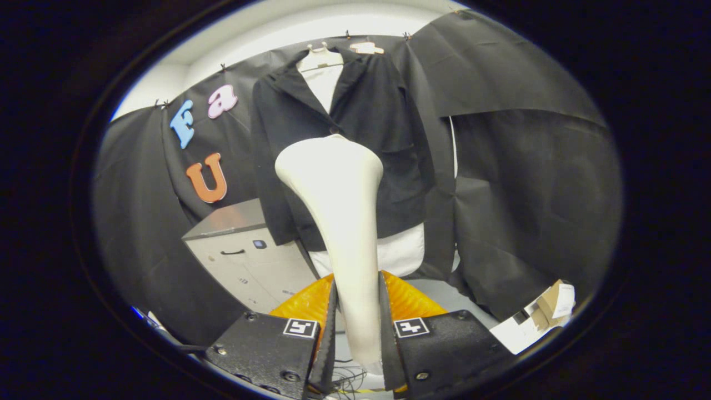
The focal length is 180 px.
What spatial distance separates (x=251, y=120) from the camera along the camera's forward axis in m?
0.371

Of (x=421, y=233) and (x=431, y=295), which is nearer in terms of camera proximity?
(x=421, y=233)

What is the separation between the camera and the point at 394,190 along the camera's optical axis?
0.430 m

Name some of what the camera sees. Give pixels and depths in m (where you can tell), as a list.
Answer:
- torn cardboard box (542, 316)
- pale wall (266, 33)
- grey cabinet (243, 261): 0.483 m

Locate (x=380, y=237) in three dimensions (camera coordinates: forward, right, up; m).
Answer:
(0.450, 0.052, -0.105)

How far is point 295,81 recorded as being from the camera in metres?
0.332

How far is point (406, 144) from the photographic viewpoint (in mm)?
424

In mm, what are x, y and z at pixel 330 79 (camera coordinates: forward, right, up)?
(342, -75, 356)

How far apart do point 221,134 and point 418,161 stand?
971mm

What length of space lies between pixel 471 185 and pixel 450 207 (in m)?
0.236

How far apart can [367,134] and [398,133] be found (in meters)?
0.078

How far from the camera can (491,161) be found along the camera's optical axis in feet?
2.078

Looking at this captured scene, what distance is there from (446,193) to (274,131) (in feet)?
3.079

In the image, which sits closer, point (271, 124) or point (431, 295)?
point (271, 124)

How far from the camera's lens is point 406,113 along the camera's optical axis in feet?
1.343

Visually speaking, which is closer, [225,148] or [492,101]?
[492,101]

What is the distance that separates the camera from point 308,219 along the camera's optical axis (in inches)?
16.61

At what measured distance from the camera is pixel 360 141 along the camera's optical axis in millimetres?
401
